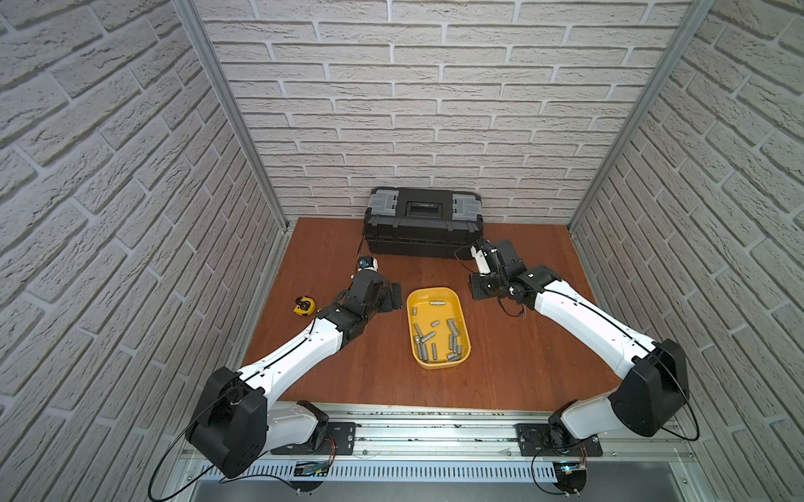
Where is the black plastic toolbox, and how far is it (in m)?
(404, 222), 1.005 m
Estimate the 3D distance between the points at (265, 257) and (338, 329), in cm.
72.3
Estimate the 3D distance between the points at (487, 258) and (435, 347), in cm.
37.5
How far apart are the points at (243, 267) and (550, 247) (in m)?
1.10
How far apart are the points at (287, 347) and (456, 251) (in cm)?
40.2
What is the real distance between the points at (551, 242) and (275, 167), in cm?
107.1
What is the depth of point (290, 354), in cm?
49.6
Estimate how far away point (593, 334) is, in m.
0.49
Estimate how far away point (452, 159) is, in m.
1.05
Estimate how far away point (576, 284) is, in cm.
105.9
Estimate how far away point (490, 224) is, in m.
1.25
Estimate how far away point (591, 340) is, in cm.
49.5
